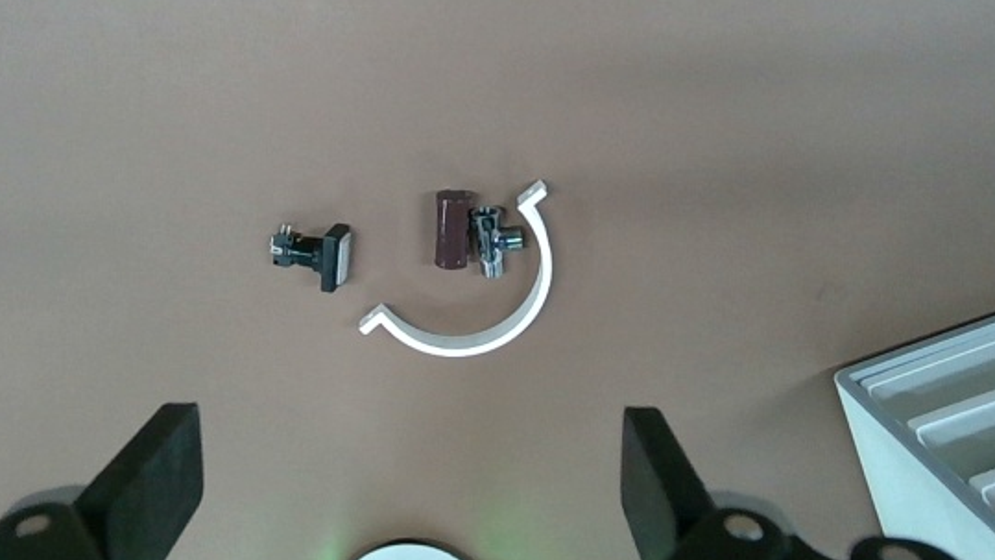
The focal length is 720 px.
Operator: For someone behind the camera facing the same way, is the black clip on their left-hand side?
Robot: yes
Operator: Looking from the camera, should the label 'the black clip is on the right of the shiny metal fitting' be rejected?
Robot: yes
